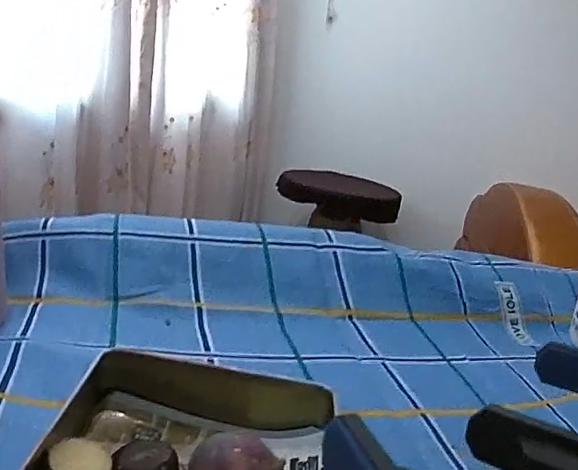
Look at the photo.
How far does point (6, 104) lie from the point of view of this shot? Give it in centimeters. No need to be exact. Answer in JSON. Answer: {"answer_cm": 106}
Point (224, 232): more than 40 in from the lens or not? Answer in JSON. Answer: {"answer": false}
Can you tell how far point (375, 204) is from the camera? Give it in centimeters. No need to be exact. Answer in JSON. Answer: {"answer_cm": 223}
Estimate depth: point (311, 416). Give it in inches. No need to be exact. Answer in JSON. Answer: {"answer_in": 12}
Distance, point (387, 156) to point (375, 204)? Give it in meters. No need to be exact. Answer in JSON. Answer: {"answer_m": 0.54}
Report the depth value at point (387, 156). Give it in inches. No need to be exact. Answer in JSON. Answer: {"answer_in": 105}
